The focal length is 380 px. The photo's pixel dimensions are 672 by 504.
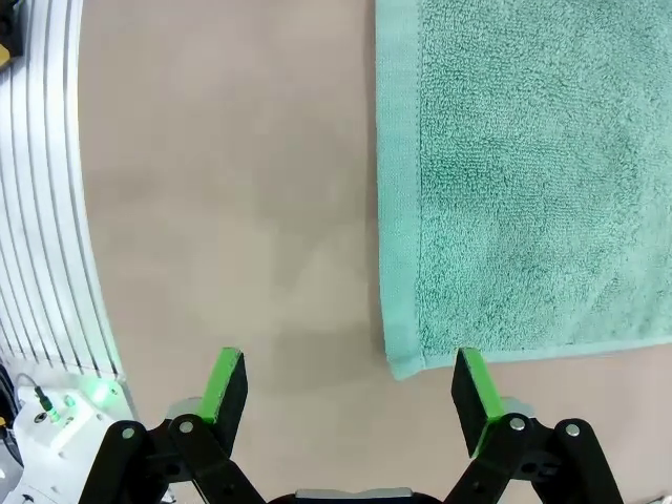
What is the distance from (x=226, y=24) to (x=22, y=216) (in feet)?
1.175

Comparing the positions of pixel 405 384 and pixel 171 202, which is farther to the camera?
pixel 405 384

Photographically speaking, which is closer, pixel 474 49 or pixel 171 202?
pixel 474 49

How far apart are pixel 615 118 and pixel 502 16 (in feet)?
0.231

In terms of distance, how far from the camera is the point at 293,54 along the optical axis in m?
0.135

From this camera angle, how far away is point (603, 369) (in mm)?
182

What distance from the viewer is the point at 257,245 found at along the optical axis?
0.165m

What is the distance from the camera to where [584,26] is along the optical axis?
0.119 metres

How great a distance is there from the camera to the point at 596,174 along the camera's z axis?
5.65 inches

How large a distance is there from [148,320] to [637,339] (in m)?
0.280

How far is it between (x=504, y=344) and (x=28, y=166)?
1.468 feet

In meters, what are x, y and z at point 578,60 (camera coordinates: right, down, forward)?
(0.105, -0.088, 0.126)

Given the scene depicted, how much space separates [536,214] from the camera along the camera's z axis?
152mm

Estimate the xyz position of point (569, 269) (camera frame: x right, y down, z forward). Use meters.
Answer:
(0.112, 0.004, 0.160)

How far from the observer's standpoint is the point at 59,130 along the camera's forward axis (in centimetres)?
28.2

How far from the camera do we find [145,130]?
0.148m

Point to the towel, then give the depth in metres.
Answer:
[525,169], 0.146 metres

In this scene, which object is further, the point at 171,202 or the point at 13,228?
the point at 13,228
